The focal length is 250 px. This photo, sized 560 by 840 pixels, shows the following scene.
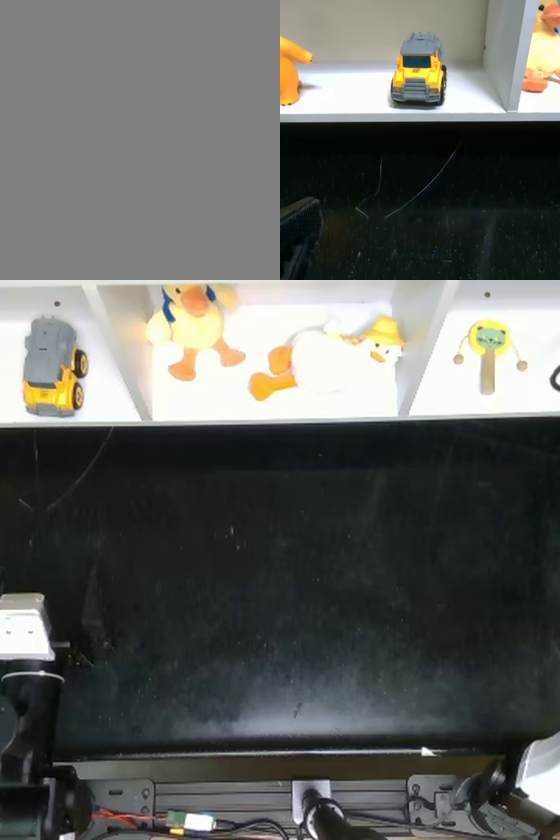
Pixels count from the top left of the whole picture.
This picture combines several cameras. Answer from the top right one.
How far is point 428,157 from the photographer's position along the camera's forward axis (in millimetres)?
374

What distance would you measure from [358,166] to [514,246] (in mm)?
226

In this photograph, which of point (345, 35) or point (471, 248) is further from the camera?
point (345, 35)

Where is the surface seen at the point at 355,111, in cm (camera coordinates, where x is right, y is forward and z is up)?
(-7.6, 30.1, 3.3)

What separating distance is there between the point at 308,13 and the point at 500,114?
1.162 ft

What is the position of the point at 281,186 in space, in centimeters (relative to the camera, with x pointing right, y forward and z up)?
(-17.9, 33.3, -6.1)

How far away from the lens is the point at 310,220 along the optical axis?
9.4 centimetres

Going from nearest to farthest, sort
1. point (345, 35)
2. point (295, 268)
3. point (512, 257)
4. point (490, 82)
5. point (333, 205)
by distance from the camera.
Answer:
point (295, 268), point (512, 257), point (333, 205), point (490, 82), point (345, 35)

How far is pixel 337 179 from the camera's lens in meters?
0.341

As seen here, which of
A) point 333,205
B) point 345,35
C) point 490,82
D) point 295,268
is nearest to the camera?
point 295,268

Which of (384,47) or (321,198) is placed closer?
(321,198)

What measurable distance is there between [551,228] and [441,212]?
4.67 inches

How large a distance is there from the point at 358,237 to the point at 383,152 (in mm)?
149

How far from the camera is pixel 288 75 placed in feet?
1.011

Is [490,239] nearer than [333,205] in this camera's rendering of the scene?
Yes

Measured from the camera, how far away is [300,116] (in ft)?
0.999

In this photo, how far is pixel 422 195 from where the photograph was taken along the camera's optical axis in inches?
12.26

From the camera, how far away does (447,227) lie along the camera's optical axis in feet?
0.884

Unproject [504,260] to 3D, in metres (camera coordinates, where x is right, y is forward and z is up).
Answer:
(0.080, 0.235, -0.115)

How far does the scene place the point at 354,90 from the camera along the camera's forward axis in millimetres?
355

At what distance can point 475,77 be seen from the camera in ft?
1.259

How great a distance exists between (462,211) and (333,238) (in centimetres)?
14.2

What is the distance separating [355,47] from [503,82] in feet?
0.909
